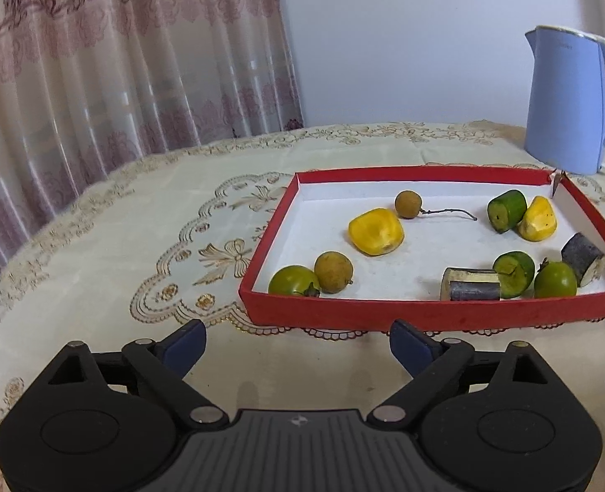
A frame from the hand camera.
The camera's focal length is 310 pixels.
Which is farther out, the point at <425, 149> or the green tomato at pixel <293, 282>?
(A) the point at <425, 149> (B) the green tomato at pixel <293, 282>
A
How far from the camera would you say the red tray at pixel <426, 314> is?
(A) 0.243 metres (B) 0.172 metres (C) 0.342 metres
B
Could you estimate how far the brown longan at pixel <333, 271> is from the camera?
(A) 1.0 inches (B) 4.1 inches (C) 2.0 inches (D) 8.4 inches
D
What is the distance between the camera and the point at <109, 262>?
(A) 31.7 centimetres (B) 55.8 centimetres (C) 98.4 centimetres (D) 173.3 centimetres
A
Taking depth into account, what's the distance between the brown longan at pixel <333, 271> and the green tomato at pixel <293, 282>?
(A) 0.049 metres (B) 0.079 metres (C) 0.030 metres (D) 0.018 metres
C
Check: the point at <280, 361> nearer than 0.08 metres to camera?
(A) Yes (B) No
B
